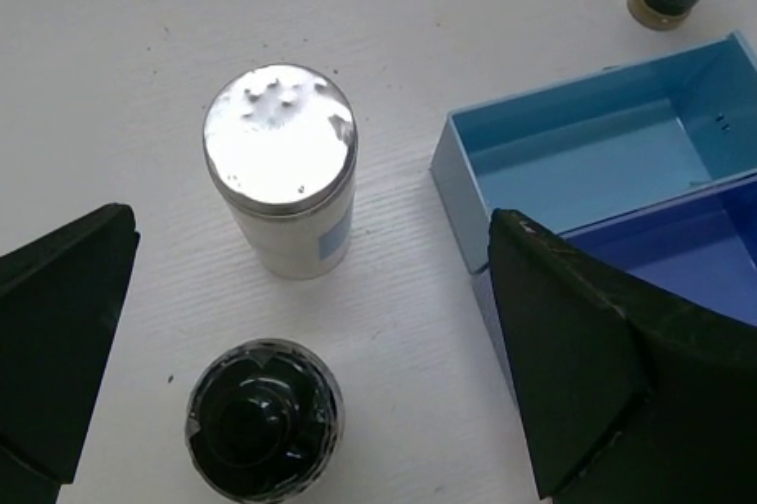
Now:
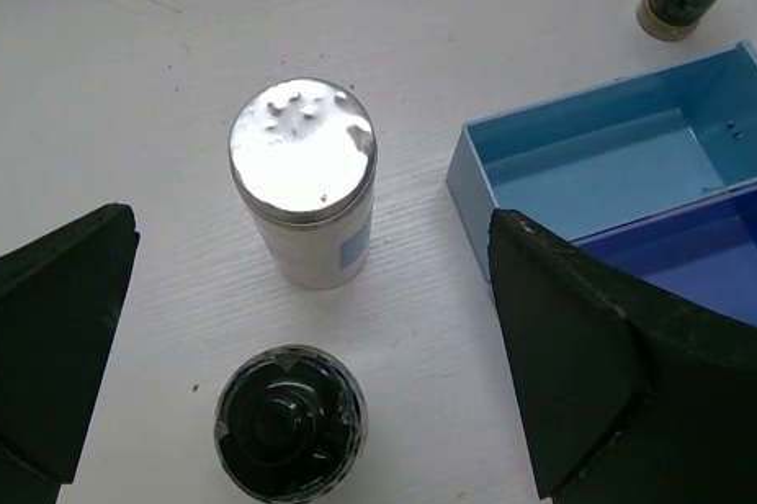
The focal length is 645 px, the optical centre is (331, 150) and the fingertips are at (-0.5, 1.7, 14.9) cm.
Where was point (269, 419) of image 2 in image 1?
[241, 418]
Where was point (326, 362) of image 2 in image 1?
[302, 358]
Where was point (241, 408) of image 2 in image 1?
[212, 405]
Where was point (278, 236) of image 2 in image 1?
[255, 227]
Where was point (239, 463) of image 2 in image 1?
[210, 463]
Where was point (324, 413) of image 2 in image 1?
[299, 410]
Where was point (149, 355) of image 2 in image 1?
[126, 344]
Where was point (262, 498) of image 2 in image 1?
[234, 497]
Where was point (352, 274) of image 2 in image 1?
[332, 264]
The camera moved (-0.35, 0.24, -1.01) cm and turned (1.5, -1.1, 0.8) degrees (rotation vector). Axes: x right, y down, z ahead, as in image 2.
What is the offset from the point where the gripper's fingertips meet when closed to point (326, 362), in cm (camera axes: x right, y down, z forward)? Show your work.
Match in image 1: (302, 358)
Lens distortion: small
With the camera's turn undone = (302, 358) rotated by (-1.5, 1.1, -0.8) degrees = (317, 377)
Disparity in y = 377 − 362 = 15 px
Pixels from centre = 377 − 150 = 227 px
Depth = (focal length × move down − pixels from centre × move ahead) / disparity = (645 × 0.24 − 227 × (-1.01)) / 15 = (154.8 − (-229.27)) / 15 = 384.07 / 15 = 25.6 cm
Right of the camera = (x − centre x) × depth / focal length = (326 − 331) × 25.6 / 645 = -0.2 cm
Down from the camera = (y − centre y) × depth / focal length = (362 − 150) × 25.6 / 645 = 8.4 cm
Offset = (right, down, depth) − fingertips = (-0.2, 8.4, 25.6) − (-0.5, 1.7, 14.9) = (0.3, 6.7, 10.7) cm
Between the fingers? no
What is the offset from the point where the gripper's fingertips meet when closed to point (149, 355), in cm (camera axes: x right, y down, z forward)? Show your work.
Match in image 1: (126, 344)
Lens distortion: small, but the point shifts too little to triangulate reliably
Depth by eye ≈ 36.3 cm
Right of the camera ≈ -10.3 cm
Down from the camera ≈ 11.7 cm
Offset = (right, down, depth) − fingertips = (-10.3, 11.7, 36.3) − (-0.5, 1.7, 14.9) = (-9.8, 10.0, 21.4) cm
Between the fingers? no
